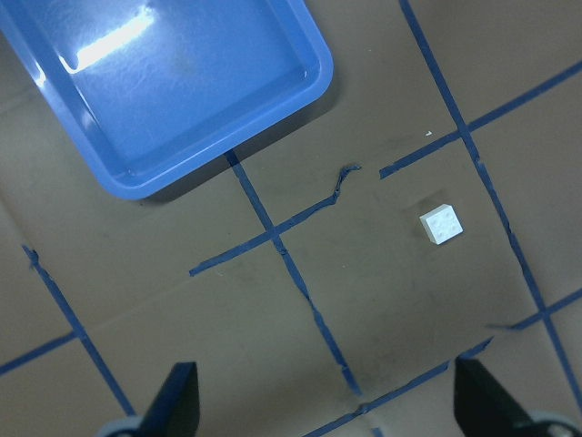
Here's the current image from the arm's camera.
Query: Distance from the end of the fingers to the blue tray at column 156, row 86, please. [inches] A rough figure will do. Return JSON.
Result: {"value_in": 15}
